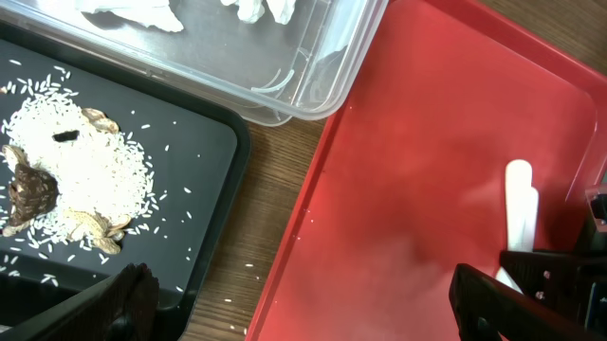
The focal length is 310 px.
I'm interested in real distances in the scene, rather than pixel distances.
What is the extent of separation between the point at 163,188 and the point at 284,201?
9.9 cm

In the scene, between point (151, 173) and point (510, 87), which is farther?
point (510, 87)

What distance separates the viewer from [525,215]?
314mm

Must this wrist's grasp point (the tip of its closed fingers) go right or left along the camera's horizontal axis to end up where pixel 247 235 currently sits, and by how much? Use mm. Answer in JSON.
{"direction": "left", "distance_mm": 49}

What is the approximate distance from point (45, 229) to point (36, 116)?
85 millimetres

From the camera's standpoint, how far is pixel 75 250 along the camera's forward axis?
238 millimetres

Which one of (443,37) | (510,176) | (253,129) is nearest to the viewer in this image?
(253,129)

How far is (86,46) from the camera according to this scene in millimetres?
220

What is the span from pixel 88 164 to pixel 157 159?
48 mm

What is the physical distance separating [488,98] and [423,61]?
0.080 metres

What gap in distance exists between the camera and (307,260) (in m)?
0.278

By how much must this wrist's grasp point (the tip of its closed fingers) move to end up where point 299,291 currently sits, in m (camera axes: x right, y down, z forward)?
(-0.004, 0.075, 0.185)

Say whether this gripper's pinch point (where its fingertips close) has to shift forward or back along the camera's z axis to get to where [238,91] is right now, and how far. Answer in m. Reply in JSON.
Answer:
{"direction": "forward", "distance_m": 0.135}

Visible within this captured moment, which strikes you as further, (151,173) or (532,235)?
(532,235)

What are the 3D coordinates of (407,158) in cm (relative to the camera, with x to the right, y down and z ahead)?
(9.6, -1.2, 28.7)

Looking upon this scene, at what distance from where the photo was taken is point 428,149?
291mm

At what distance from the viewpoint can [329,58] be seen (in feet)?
0.712

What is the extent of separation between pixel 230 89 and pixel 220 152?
0.177 ft

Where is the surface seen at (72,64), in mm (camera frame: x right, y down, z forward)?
(-169, -78, 222)

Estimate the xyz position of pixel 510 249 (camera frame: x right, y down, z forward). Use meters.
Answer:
(0.214, 0.081, 0.316)

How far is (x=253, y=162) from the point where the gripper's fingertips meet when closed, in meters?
0.176

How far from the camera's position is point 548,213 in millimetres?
328

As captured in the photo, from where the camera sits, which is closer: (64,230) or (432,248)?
(64,230)

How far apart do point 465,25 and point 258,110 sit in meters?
0.209

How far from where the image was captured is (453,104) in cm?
29.1

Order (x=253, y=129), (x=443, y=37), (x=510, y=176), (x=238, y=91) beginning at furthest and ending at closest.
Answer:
(x=510, y=176) > (x=443, y=37) > (x=253, y=129) > (x=238, y=91)

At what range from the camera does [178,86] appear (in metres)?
0.238
